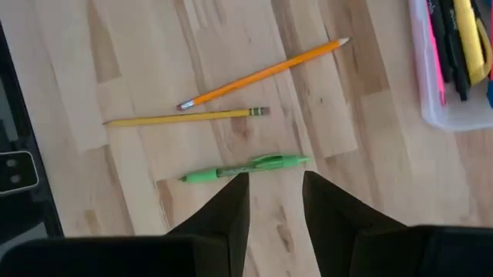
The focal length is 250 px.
| remaining stroke from fingertips to the green pen at (271, 161) | 134 millimetres |
| the yellow highlighter at (478, 66) from gripper fingertips | 224 millimetres |
| gripper-frame in-plane fingertip move to the pink pen at (432, 37) | 152 millimetres right, 63 millimetres up |
| the orange pencil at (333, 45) along-axis offset from the fingertips | 162 millimetres |
| sideways and up-down gripper shift to the orange pencil | 68 millimetres right, 55 millimetres up |
| the pink pen at (432, 37) z distance from camera | 222 millimetres |
